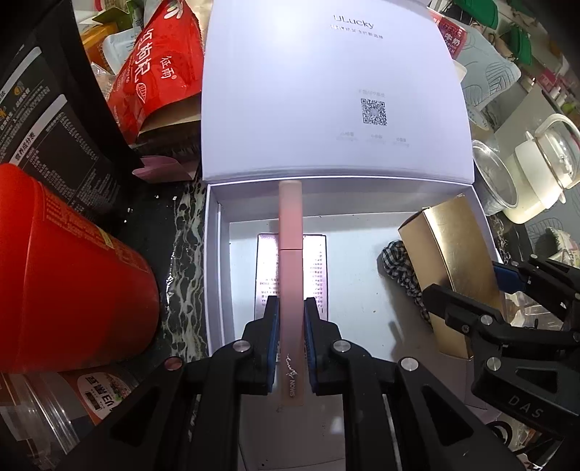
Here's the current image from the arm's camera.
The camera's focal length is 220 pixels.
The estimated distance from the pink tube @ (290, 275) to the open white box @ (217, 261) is 1.9 in.
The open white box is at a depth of 5.1 in.
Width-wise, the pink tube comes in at 0.5 in.
